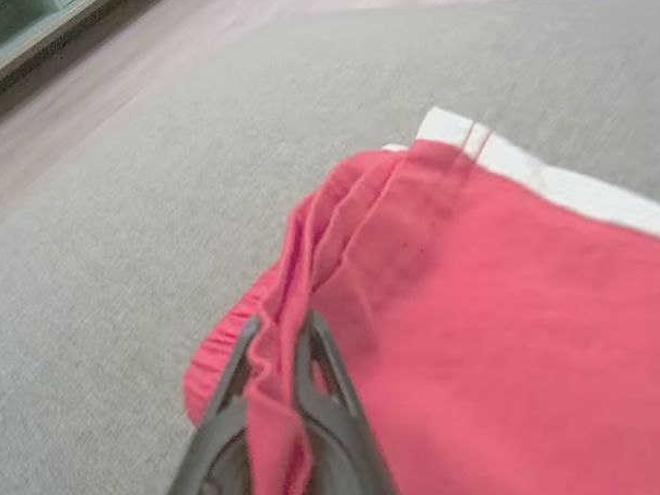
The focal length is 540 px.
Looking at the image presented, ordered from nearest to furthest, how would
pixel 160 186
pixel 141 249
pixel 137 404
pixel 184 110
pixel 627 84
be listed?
pixel 137 404 → pixel 627 84 → pixel 141 249 → pixel 160 186 → pixel 184 110

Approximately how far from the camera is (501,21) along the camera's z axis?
369mm

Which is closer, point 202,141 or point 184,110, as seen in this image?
point 202,141

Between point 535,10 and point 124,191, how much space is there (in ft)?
0.982

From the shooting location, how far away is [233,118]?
1.304ft

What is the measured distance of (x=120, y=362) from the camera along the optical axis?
0.248m

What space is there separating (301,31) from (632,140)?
34.7 centimetres

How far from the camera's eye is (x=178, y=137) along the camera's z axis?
412 millimetres

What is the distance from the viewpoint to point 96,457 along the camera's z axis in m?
0.217

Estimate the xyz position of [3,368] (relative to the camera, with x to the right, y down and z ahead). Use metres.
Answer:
(-0.184, 0.068, 0.284)

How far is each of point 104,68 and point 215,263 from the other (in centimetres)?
200.4

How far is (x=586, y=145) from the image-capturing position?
0.238 meters

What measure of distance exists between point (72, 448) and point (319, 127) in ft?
0.737

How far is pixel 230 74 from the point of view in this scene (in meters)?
0.480

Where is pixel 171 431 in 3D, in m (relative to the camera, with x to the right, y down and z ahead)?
(-0.064, 0.074, 0.209)

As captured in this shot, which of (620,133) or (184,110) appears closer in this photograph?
(620,133)

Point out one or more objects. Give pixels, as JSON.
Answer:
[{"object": "shorts", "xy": [561, 342]}]

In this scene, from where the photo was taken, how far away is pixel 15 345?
0.962 feet
